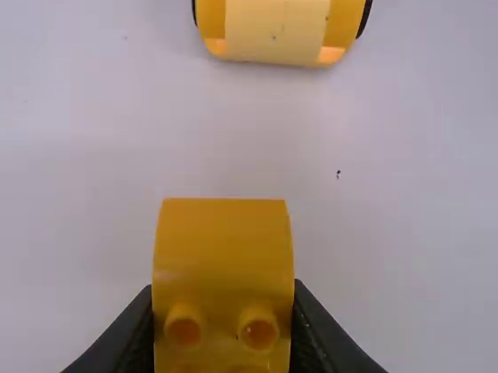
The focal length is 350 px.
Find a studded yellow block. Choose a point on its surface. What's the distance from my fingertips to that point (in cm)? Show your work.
Where the fingertips would meet: pixel (222, 301), depth: about 9.5 cm
Studded yellow block: pixel (224, 283), depth: about 7.7 cm
Ahead = object depth - fingertip depth = 7.7 - 9.5 = -1.8 cm
Right of the fingertips: about 0.0 cm
Down from the fingertips: about -1.0 cm
Total distance = sqrt(ahead^2 + right^2 + down^2) = sqrt((-1.8)^2 + 0.0^2 + (-1.0)^2) = 2.1 cm
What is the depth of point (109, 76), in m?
0.155
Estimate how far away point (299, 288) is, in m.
0.085
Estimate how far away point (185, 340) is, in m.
0.077
